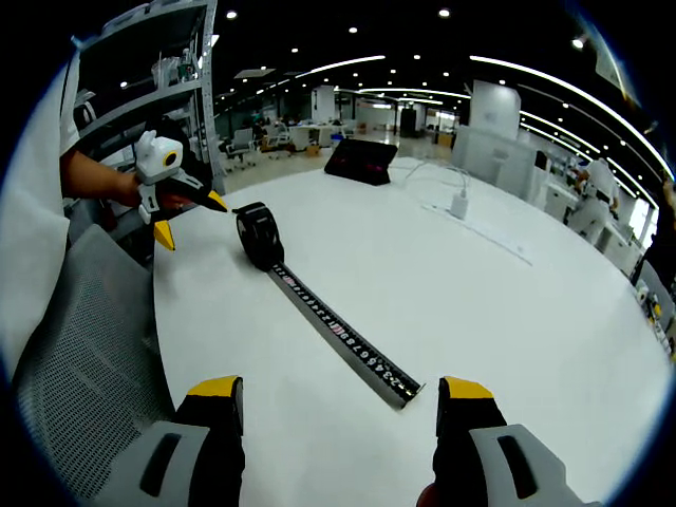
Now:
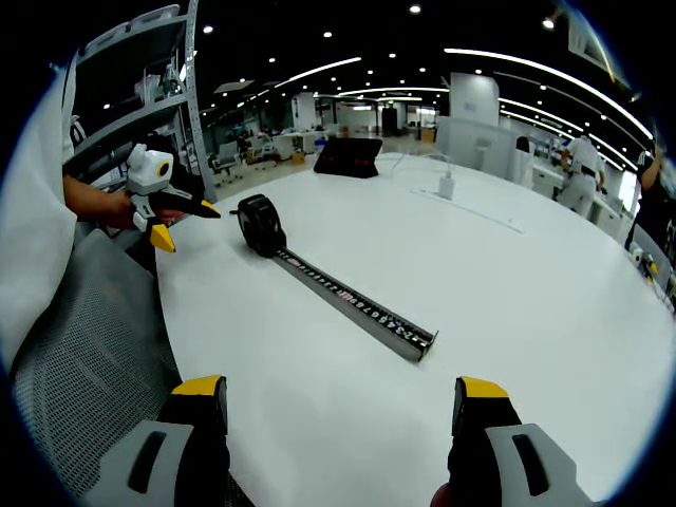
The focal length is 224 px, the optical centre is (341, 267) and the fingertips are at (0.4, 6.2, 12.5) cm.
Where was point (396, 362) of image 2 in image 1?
[380, 406]
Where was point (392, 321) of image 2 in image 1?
[381, 364]
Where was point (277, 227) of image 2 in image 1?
[275, 240]
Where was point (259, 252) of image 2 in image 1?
[255, 264]
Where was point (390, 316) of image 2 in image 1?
[379, 358]
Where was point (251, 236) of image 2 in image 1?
[248, 246]
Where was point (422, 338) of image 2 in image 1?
[408, 386]
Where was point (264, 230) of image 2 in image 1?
[262, 242]
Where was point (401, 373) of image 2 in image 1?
[385, 416]
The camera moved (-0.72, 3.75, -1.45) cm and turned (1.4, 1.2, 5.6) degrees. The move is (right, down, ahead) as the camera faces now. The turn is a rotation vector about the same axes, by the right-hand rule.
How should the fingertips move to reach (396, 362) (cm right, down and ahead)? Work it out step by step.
In image 1: (380, 406)
Lens distortion: too large to triangulate
Estimated depth ≈ 17.2 cm
Right of the camera ≈ 4.6 cm
Down from the camera ≈ 8.0 cm
Offset = (right, down, depth) − fingertips = (4.6, 8.0, 17.2) − (0.4, 6.2, 12.5) = (4.2, 1.8, 4.7) cm
Would closing now pinch that exact spot? no
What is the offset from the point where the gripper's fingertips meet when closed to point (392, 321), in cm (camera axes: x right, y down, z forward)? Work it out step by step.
In image 1: (381, 364)
Lens distortion: too large to triangulate
Estimated depth ≈ 19.9 cm
Right of the camera ≈ 4.7 cm
Down from the camera ≈ 5.0 cm
Offset = (right, down, depth) − fingertips = (4.7, 5.0, 19.9) − (0.4, 6.2, 12.5) = (4.3, -1.2, 7.4) cm
Would closing now pinch that exact spot? no
